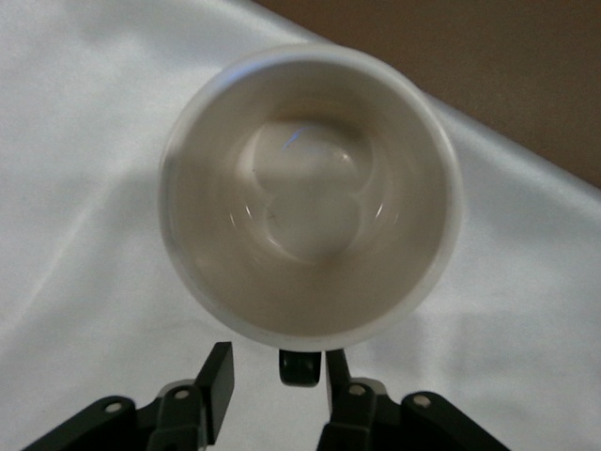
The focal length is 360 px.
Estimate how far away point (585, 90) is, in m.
0.183
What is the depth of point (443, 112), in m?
0.187
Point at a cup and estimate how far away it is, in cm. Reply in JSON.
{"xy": [310, 202], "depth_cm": 19.6}
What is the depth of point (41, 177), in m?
0.206
